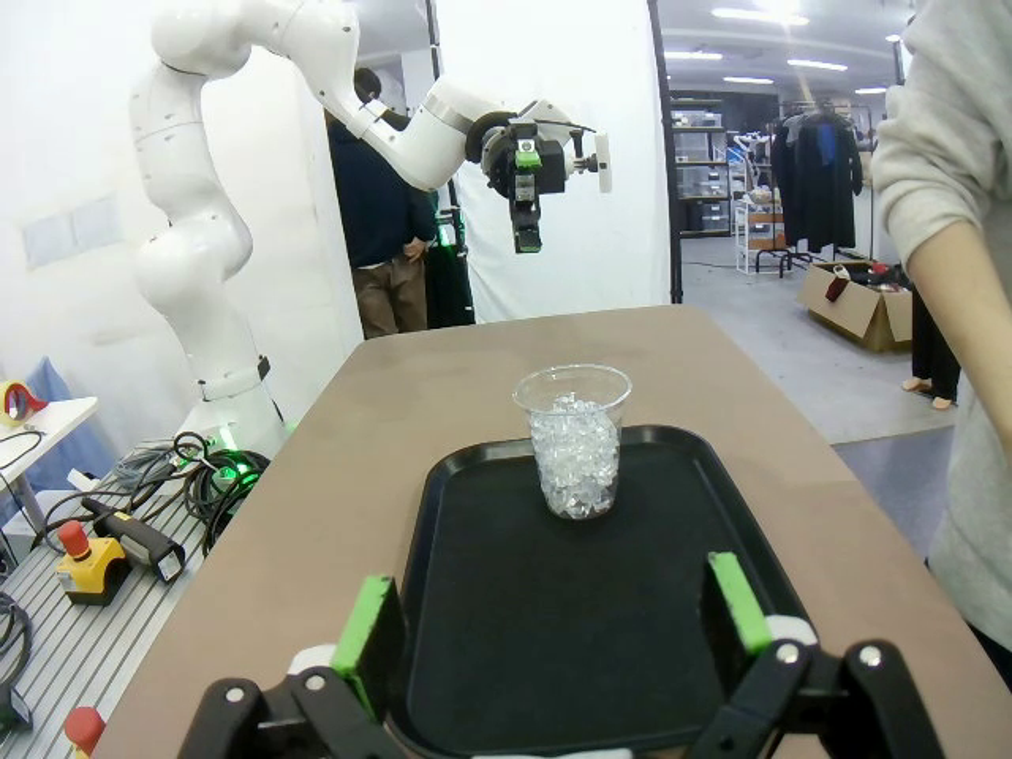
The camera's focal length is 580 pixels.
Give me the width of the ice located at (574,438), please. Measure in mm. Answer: Probably around 60 millimetres.
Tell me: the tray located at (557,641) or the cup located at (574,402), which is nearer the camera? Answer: Looks like the tray.
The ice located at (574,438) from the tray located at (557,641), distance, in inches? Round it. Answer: approx 6 inches
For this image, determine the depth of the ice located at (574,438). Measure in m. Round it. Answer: I'd say 0.40 metres.
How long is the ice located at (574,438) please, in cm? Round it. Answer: It comes to about 10 centimetres.
